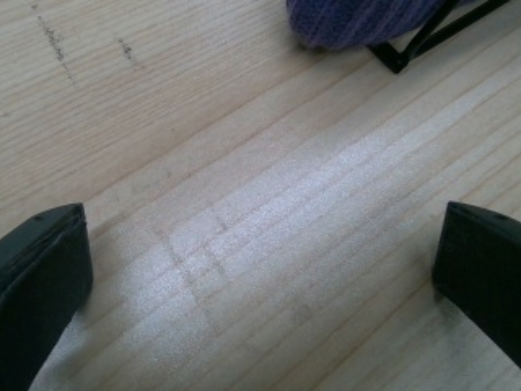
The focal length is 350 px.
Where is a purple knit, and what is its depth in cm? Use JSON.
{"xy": [332, 25], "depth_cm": 10.4}
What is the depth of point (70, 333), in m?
0.094
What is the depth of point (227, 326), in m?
0.094
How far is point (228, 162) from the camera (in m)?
0.110
